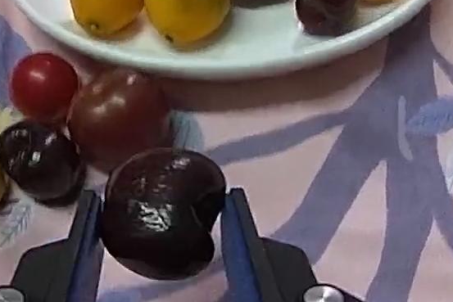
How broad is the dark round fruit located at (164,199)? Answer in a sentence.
For the dark round fruit located at (164,199), the width is 2.6 centimeters.
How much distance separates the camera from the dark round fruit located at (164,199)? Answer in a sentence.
From the viewpoint of this photo, the dark round fruit located at (164,199) is 11.2 centimeters away.
